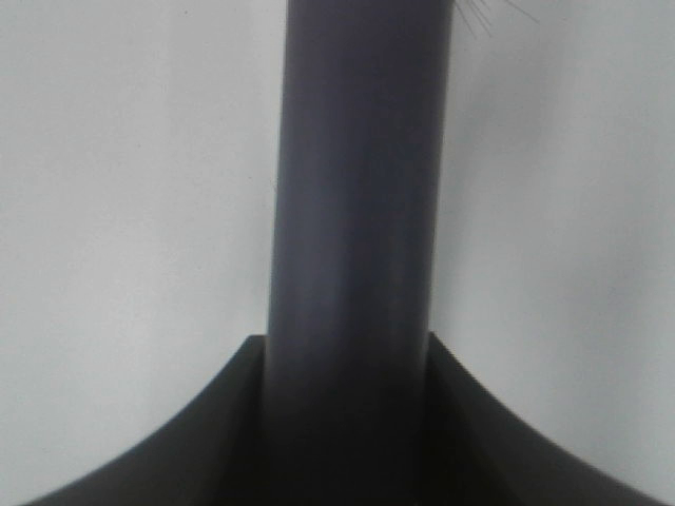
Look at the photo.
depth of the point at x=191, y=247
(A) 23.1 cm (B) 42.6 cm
(A) 23.1 cm
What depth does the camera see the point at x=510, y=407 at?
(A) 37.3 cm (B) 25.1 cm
(B) 25.1 cm
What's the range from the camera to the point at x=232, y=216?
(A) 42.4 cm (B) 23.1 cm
(B) 23.1 cm
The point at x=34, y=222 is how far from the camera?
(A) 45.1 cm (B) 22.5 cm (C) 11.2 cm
(B) 22.5 cm
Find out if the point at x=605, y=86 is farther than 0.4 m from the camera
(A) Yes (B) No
(B) No
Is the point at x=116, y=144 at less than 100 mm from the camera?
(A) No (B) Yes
(A) No
